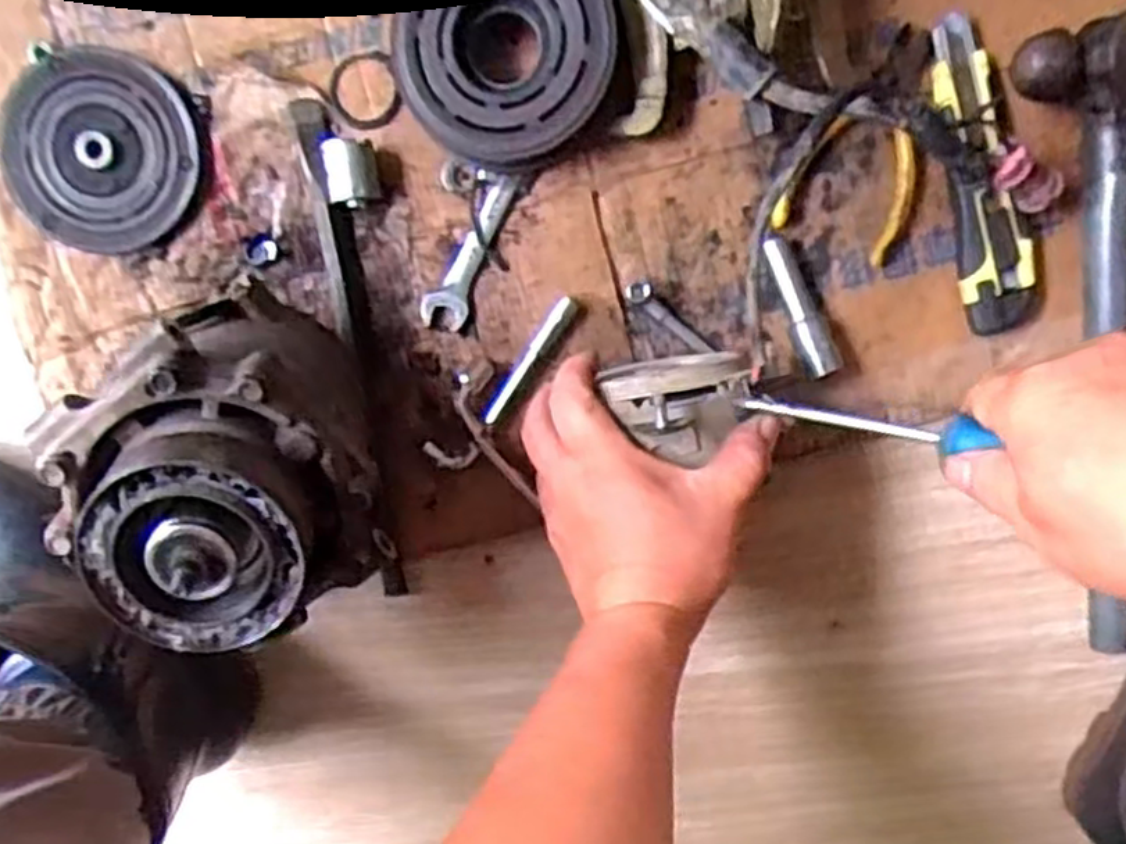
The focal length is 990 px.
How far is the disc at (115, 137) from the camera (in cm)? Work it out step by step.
Edges: (0, 147), (208, 147)
Physical size parallel to the image plane ≈ 11.7 cm
Apparent size = 208 - 0 = 208 px
Distance = focal length · physical size / apparent size = 990 · 11.7 / 208 = 55.7 cm
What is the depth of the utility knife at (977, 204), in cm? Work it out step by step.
Edges: (960, 12), (1007, 330)
Physical size parallel to the image plane ≈ 17.1 cm
Apparent size = √((1007 - 960)² + (330 - 12)²) = 321 px
Distance = focal length · physical size / apparent size = 990 · 17.1 / 321 = 52.7 cm
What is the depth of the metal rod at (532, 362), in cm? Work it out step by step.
Edges: (575, 297), (487, 427)
Physical size parallel to the image plane ≈ 8.7 cm
Apparent size = √((575 - 487)² + (427 - 297)²) = 157 px
Distance = focal length · physical size / apparent size = 990 · 8.7 / 157 = 54.9 cm
